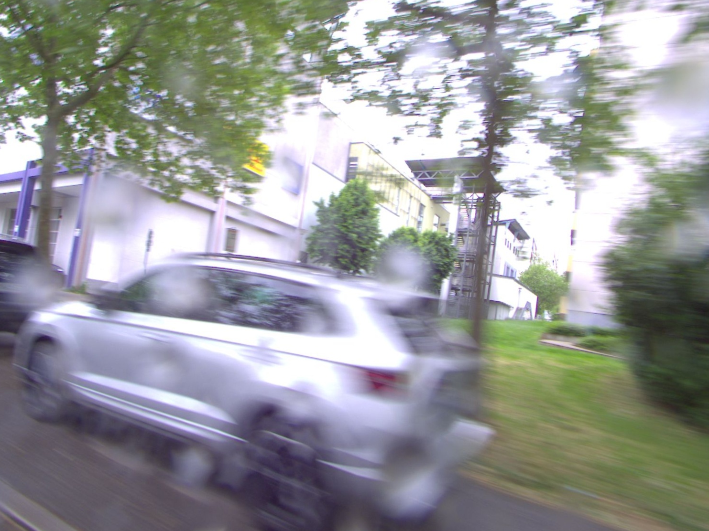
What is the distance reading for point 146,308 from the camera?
3633 mm

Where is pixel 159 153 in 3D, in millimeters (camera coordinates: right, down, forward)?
(-6629, -3657, 15846)

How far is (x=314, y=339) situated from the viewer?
111 inches

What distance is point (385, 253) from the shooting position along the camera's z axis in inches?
1535

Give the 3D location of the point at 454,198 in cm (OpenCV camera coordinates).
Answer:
(215, -139, 1047)

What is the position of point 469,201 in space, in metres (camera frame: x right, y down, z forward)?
(2.42, -1.29, 10.22)

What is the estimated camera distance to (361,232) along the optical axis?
2994 cm

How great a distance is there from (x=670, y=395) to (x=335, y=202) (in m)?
25.3

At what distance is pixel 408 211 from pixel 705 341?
42224 millimetres

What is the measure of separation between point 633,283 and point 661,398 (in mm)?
2166

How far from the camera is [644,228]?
11139 mm

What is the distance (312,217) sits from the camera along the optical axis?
33.7 meters

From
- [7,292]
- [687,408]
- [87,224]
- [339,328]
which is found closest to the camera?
[339,328]

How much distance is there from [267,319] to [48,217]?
10.0 metres

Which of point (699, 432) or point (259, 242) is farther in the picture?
point (259, 242)

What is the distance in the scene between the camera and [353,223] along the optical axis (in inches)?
1184

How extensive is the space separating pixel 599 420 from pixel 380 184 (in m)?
4.86

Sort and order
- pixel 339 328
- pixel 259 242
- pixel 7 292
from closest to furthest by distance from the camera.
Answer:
1. pixel 339 328
2. pixel 7 292
3. pixel 259 242

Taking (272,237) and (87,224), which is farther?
(272,237)

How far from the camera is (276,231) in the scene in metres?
29.7

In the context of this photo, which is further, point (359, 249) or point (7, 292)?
point (359, 249)

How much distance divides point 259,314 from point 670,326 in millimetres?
8412

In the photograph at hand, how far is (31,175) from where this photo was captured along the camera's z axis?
22886mm
